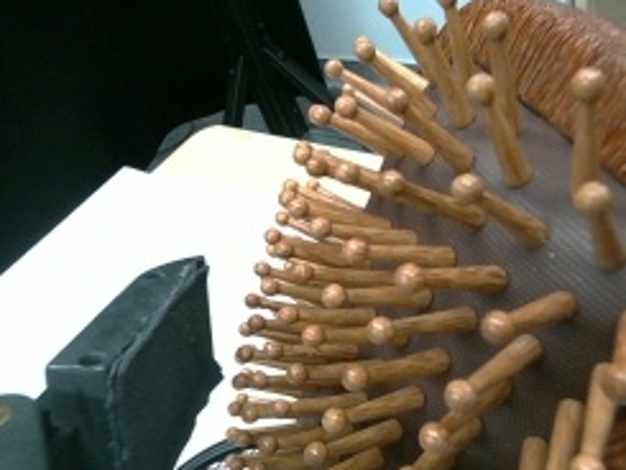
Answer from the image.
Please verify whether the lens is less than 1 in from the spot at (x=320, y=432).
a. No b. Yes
a
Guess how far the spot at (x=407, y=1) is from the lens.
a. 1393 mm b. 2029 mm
a
